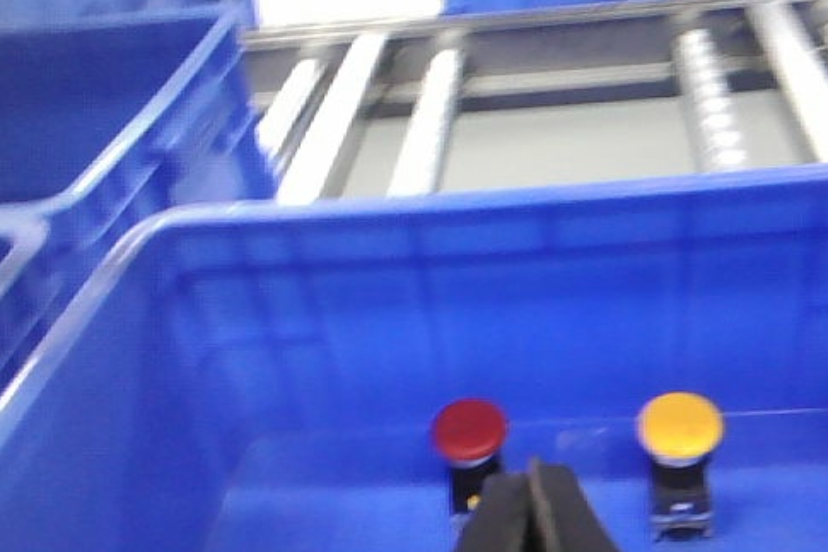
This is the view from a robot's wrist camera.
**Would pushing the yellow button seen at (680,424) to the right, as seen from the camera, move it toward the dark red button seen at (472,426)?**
no

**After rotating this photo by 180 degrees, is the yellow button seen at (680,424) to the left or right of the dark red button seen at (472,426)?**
left

